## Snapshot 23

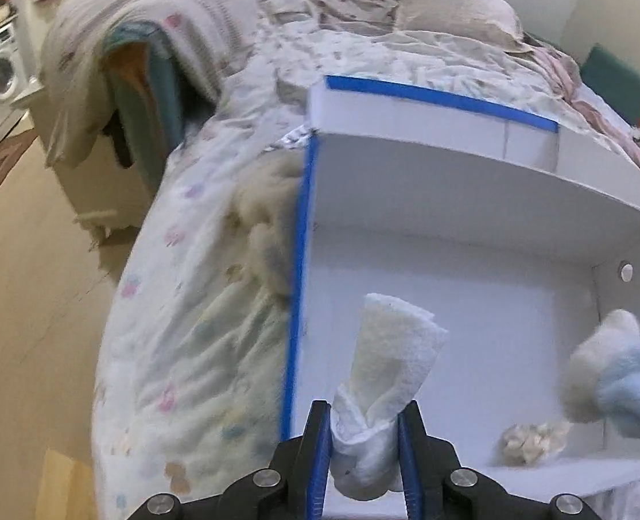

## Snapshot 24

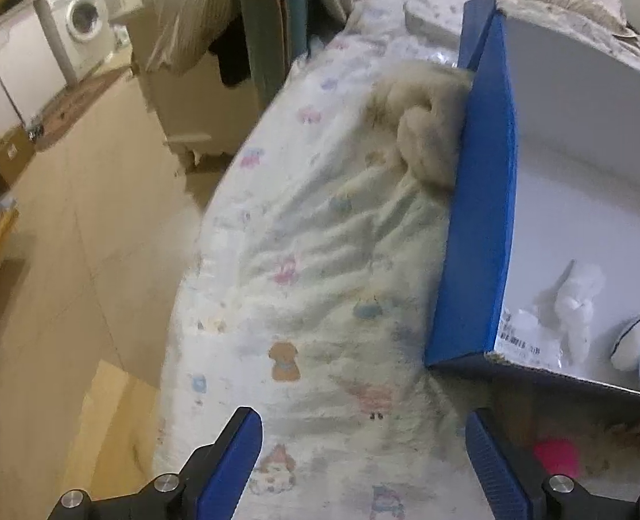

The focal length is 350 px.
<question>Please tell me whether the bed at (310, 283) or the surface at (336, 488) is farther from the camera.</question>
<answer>bed at (310, 283)</answer>
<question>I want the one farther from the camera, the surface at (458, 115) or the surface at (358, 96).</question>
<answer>surface at (358, 96)</answer>
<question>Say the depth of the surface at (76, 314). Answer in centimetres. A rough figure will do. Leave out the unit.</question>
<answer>84</answer>
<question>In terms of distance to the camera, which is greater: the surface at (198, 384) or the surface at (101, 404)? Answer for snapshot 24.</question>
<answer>surface at (101, 404)</answer>
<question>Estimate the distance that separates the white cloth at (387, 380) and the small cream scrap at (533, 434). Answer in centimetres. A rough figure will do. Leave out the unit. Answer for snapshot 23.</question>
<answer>23</answer>
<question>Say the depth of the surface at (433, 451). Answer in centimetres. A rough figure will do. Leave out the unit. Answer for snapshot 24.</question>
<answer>18</answer>
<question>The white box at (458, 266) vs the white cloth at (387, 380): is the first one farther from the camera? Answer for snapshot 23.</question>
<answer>Yes.</answer>
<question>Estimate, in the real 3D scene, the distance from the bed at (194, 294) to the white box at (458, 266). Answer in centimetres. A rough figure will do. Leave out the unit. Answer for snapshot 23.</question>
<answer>25</answer>
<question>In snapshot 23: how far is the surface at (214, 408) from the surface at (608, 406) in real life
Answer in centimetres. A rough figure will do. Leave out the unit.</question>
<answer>28</answer>
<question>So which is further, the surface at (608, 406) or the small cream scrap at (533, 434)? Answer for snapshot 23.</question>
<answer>small cream scrap at (533, 434)</answer>
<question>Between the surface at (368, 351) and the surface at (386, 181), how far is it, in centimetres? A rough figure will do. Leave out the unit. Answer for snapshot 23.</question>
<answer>18</answer>
